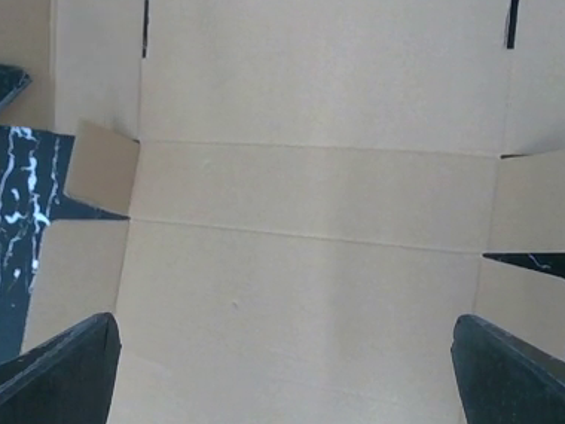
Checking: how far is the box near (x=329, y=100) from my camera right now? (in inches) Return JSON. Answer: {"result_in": 15.2}
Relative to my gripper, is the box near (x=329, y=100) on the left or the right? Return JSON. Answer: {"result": "right"}
